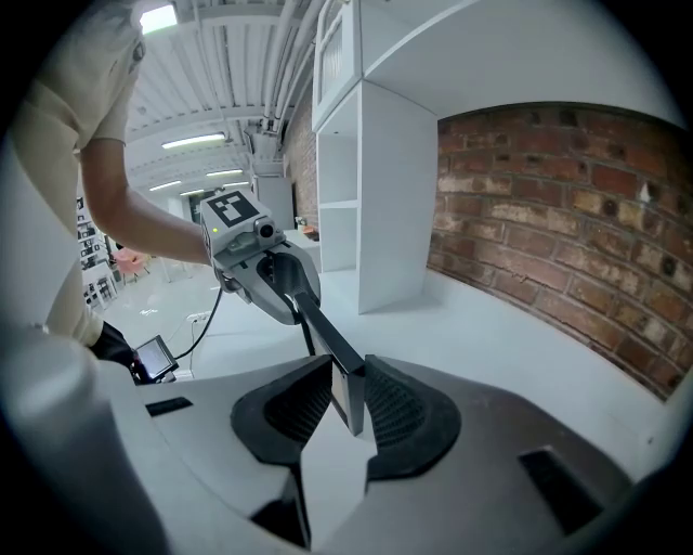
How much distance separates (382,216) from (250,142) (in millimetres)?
4480

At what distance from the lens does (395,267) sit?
390mm

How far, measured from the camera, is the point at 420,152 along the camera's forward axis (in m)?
0.305

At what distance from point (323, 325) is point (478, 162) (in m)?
0.524

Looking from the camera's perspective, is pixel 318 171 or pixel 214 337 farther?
pixel 318 171

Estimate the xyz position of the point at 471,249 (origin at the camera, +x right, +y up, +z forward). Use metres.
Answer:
(0.344, 0.072, 0.390)

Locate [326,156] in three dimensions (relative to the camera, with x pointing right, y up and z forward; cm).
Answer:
(-7.1, 38.8, 46.0)

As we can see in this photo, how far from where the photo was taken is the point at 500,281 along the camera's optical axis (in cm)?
32.9

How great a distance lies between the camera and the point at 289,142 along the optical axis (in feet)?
7.468

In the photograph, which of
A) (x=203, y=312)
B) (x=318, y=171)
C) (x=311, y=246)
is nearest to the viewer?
(x=318, y=171)

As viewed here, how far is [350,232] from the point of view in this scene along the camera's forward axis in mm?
592

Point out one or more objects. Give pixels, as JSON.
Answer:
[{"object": "brick wall", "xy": [563, 206]}]

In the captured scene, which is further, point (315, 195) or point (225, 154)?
point (225, 154)

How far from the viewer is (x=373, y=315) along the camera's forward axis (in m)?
0.386

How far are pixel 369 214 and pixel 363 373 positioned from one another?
0.915ft

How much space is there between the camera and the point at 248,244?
7.28 inches

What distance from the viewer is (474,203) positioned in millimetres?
351

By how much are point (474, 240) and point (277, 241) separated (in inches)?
18.72
